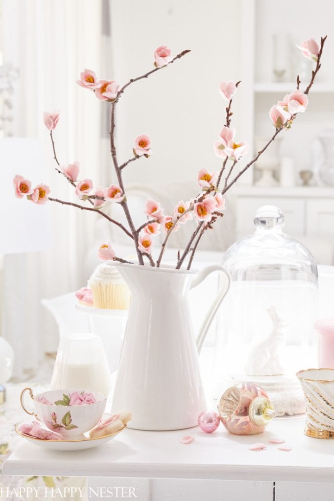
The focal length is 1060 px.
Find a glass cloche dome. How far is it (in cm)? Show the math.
Position in the image: (268, 313)
Edge pixels: (271, 205), (278, 413)
Size in the image = sqrt((278 - 271)^2 + (413 - 205)^2) = 208 px
True size ≈ 31.6 cm
Distance from the camera = focal length * true size / size in the image = 1060 * 31.6 / 208 = 161.0 cm
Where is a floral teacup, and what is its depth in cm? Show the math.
Position in the image: (67, 411)
Edge pixels: (21, 404), (103, 413)
Size in the image = sqrt((103 - 21)^2 + (413 - 404)^2) = 82 px
True size ≈ 10.3 cm
Distance from the camera = focal length * true size / size in the image = 1060 * 10.3 / 82 = 133.1 cm
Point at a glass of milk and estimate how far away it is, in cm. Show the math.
Position in the image: (82, 364)
Edge pixels: (63, 335), (107, 395)
Size in the image = sqrt((107 - 63)^2 + (395 - 335)^2) = 74 px
True size ≈ 10.5 cm
Distance from the camera = focal length * true size / size in the image = 1060 * 10.5 / 74 = 150.4 cm
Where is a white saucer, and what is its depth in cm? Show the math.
Position in the image: (69, 442)
Edge pixels: (18, 434), (125, 427)
Size in the image = sqrt((125 - 18)^2 + (434 - 427)^2) = 107 px
True size ≈ 13.3 cm
Distance from the camera = focal length * true size / size in the image = 1060 * 13.3 / 107 = 131.8 cm
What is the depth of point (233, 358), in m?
1.606
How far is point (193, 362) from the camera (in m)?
1.434
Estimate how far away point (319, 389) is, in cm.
136.2
